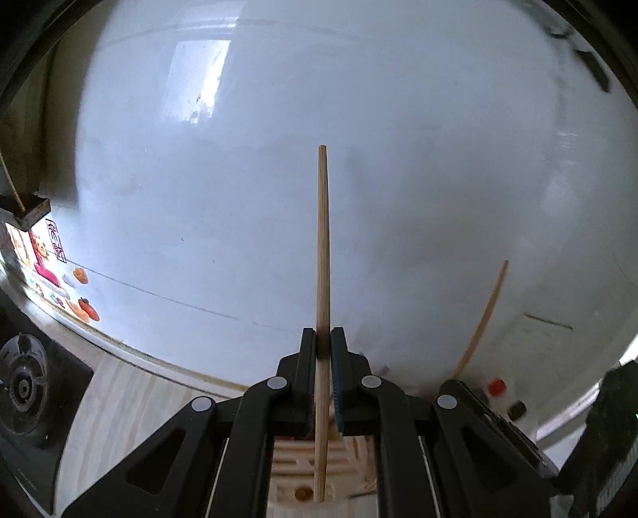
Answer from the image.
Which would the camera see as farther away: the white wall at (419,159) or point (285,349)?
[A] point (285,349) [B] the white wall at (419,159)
[A]
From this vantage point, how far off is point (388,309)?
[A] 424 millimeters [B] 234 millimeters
[B]
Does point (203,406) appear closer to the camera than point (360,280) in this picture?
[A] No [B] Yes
[B]
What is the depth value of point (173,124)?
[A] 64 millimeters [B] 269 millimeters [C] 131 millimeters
[C]
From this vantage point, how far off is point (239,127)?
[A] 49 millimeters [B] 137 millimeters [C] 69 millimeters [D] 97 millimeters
[B]
